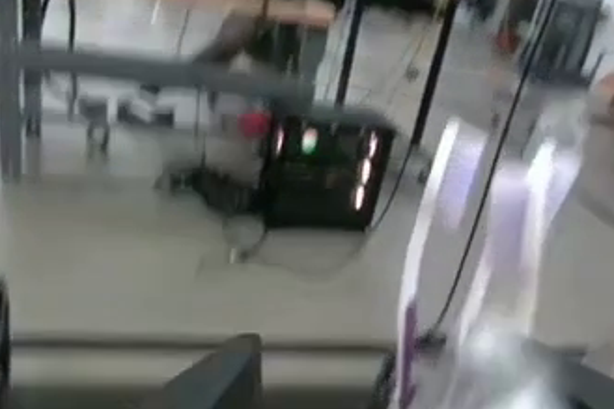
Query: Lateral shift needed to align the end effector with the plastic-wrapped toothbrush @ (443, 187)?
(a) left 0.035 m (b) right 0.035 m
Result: (b) right 0.035 m
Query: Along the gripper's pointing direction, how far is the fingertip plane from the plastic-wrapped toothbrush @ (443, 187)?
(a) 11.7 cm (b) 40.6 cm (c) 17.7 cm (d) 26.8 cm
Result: (a) 11.7 cm
